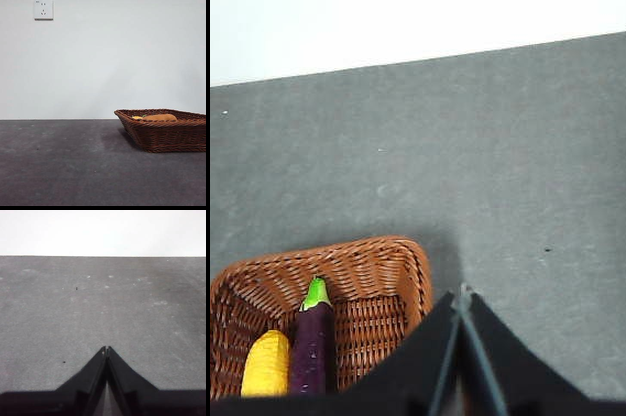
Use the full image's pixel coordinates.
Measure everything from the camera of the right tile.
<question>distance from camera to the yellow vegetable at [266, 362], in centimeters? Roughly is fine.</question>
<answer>roughly 42 centimeters</answer>
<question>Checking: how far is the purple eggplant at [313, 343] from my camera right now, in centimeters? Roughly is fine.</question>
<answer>roughly 42 centimeters</answer>
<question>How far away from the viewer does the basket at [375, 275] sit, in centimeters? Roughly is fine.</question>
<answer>roughly 45 centimeters</answer>
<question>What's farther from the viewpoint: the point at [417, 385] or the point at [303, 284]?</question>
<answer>the point at [303, 284]</answer>
